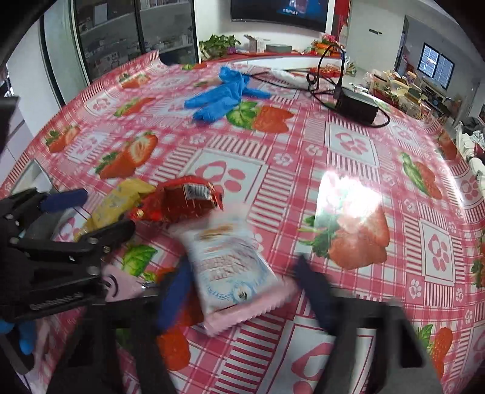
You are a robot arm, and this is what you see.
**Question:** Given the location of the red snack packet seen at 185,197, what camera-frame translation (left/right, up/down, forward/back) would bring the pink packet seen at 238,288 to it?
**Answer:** Left by 3.5cm, up by 5.0cm, forward by 2.3cm

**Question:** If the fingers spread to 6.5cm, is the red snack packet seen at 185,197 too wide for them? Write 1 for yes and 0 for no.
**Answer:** 0

